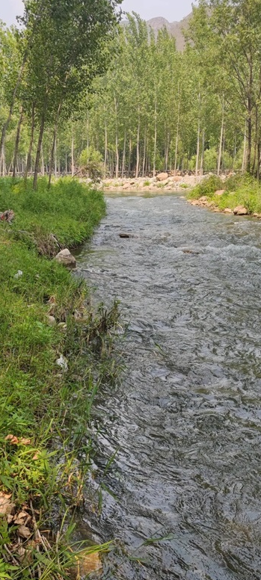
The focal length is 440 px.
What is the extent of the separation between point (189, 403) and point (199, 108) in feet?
201

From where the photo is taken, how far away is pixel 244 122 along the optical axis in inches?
1527

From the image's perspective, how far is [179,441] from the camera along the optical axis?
15.3 ft

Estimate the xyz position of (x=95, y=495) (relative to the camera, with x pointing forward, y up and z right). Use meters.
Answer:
(3.79, -1.84, -0.31)

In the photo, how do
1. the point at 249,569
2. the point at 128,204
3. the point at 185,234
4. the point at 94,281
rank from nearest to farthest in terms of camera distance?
the point at 249,569 < the point at 94,281 < the point at 185,234 < the point at 128,204

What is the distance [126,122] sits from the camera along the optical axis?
218 ft

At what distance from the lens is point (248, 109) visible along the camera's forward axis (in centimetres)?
3152

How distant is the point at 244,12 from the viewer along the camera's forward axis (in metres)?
27.0

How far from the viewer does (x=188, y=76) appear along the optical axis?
210 feet

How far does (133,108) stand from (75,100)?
44.8m

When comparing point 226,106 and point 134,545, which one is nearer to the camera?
point 134,545

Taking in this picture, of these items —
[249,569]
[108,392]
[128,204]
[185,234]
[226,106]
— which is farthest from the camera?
[226,106]

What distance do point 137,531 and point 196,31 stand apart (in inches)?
1274

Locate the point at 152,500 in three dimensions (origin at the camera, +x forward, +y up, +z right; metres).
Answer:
(3.77, -1.87, 0.19)

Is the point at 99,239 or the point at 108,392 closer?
the point at 108,392

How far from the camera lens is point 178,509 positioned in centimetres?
368

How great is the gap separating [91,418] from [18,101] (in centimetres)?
2269

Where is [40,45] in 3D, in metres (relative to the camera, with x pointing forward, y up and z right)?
(19.66, 10.44, -3.87)

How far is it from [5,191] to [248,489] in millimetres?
17301

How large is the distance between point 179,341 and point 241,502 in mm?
3841

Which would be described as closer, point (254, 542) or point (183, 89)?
point (254, 542)

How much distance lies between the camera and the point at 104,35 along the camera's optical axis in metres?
20.9

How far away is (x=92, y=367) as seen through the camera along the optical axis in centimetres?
624
